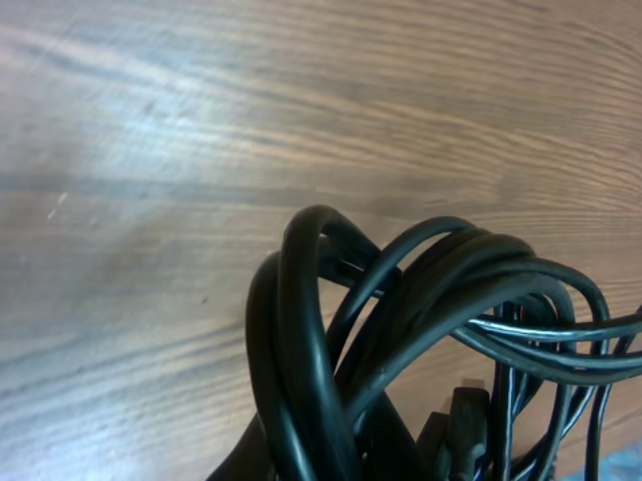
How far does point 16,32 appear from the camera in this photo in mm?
226

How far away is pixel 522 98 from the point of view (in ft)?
1.36

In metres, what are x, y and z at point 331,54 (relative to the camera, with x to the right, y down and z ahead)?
(0.007, -0.134, 0.311)

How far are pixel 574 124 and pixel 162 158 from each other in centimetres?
42.6

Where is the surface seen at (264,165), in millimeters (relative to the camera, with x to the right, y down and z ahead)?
(-39, -52, 299)

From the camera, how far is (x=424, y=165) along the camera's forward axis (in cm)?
36.7

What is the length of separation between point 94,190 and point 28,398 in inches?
4.92

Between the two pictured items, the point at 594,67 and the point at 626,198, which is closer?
the point at 594,67

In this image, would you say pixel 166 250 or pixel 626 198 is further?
pixel 626 198

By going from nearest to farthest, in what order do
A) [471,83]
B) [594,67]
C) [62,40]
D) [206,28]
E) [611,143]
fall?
1. [62,40]
2. [206,28]
3. [471,83]
4. [594,67]
5. [611,143]

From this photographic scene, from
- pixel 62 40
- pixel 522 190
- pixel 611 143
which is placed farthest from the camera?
pixel 611 143

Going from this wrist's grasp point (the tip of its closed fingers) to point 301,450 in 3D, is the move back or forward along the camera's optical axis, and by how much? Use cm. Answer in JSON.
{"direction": "back", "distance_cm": 3.0}

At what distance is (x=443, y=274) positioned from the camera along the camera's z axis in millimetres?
93

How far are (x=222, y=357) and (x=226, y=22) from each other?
8.70 inches

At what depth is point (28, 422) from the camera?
0.836 feet

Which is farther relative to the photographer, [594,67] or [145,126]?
[594,67]

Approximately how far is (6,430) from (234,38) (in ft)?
0.88

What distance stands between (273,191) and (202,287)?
81mm

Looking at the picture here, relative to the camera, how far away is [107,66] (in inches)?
9.74

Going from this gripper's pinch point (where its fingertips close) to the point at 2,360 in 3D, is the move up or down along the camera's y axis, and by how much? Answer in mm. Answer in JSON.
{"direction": "down", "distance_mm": 32}

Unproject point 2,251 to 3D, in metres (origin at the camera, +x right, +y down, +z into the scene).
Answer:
(-0.170, 0.006, 0.237)

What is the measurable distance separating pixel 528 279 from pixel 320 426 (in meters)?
0.07

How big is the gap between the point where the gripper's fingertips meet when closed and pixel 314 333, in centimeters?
3.3

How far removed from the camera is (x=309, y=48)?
0.30 metres

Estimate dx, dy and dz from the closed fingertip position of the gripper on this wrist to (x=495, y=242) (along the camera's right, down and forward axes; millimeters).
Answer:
(38, -33, 5)

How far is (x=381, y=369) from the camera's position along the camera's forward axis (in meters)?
0.08

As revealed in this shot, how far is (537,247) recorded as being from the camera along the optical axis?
459 mm
